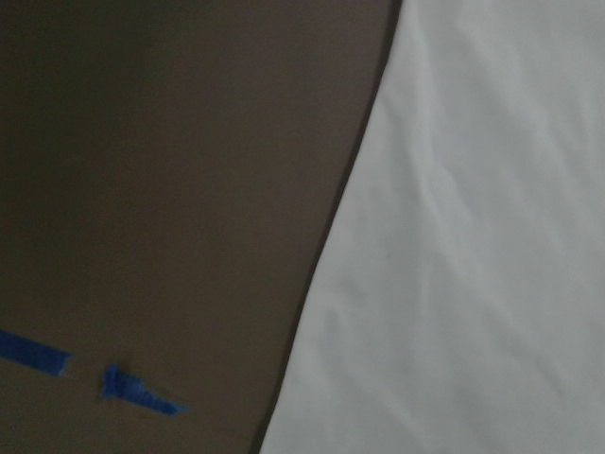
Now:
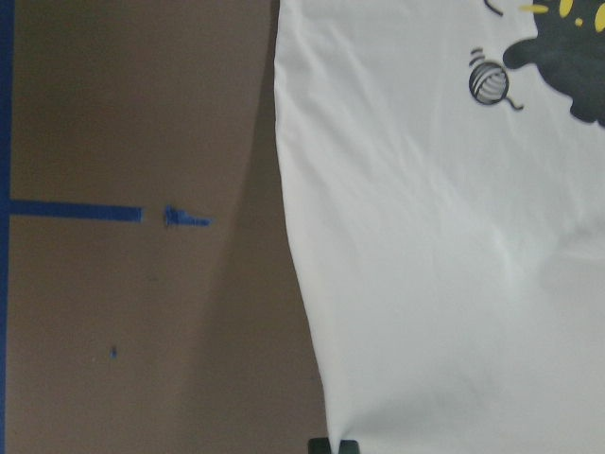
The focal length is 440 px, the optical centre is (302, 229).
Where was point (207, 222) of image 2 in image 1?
[173, 410]
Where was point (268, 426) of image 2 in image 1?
out of view
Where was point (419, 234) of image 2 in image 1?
out of view
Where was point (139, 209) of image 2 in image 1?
[62, 355]
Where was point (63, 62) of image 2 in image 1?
[22, 74]
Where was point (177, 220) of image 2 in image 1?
[122, 392]
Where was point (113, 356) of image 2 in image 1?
out of view
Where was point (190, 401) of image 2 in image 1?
out of view
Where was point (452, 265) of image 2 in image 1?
out of view
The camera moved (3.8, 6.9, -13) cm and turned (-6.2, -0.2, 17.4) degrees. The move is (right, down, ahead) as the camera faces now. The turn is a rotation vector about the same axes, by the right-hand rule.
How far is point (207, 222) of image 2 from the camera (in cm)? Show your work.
In image 1: (173, 410)
Lens distortion: small
Corrected for the turn = (173, 410) rotated by (6.2, 0.2, -17.4) degrees = (230, 385)
Disparity in y = 385 - 222 = 163 px
Pixels from centre = 385 - 229 = 156 px
Depth = (focal length * move down - pixels from centre * move ahead) / disparity = (440 * 6.9 - 156 * (-13)) / 163 = (3036 - (-2028)) / 163 = 5064 / 163 = 31.1 cm
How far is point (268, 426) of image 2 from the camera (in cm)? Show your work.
In image 1: out of view, so can't triangulate
Depth: about 32.6 cm
